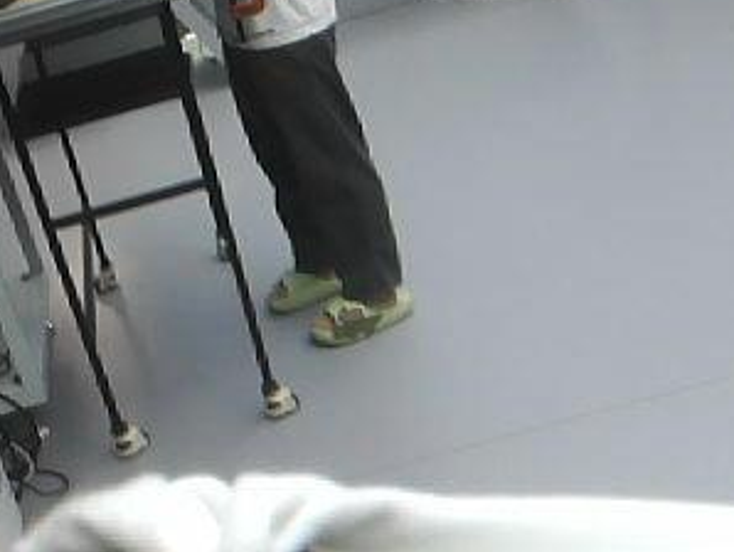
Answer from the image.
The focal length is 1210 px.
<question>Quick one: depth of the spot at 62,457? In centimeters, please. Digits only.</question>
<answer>303</answer>
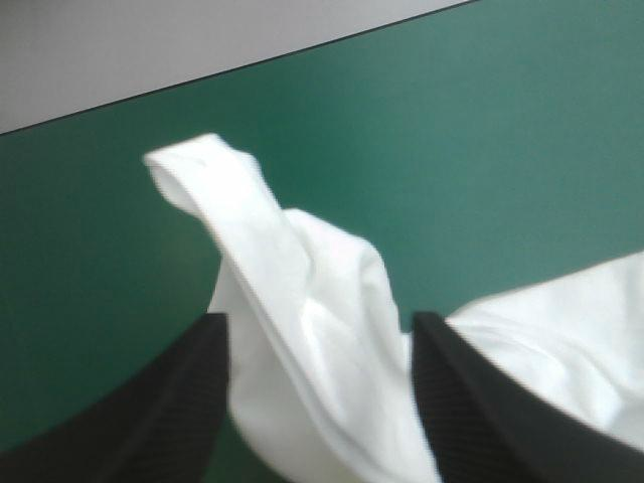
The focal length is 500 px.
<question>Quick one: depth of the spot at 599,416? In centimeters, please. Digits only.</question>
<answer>21</answer>
